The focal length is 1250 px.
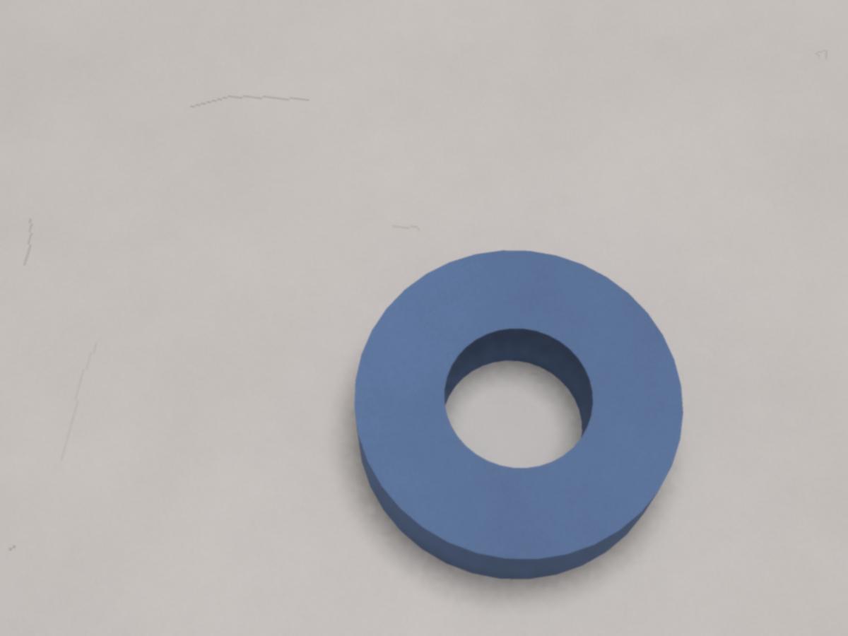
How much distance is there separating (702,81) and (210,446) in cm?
15.7

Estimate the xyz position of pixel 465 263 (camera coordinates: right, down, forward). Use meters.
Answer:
(0.009, -0.012, 0.281)

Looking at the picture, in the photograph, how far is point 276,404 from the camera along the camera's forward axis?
28.7cm

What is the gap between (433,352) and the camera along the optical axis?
27.2 centimetres

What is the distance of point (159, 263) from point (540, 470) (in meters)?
0.107

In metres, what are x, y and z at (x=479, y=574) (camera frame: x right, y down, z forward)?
(0.012, 0.056, 0.271)

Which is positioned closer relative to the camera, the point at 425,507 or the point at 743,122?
the point at 425,507

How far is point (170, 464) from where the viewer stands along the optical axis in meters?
0.281

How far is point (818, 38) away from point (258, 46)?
0.148 meters

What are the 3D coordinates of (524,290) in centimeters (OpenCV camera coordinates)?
(2.3, -0.6, 27.8)

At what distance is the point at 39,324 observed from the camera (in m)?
0.295

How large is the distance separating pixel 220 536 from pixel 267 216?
8.0 centimetres

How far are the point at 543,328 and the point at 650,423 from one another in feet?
0.102

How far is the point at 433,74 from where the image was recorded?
0.325 metres

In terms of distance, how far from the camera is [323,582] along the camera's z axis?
270 millimetres

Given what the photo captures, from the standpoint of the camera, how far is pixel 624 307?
0.909 feet

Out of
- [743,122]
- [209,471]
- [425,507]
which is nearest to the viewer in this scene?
[425,507]

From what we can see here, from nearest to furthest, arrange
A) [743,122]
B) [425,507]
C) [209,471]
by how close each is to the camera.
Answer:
[425,507] < [209,471] < [743,122]

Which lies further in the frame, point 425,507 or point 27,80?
point 27,80

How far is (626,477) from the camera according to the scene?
26.1 centimetres

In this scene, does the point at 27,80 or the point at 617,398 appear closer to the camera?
the point at 617,398

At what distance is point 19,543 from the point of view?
0.273 m

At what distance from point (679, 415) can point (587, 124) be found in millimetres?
89
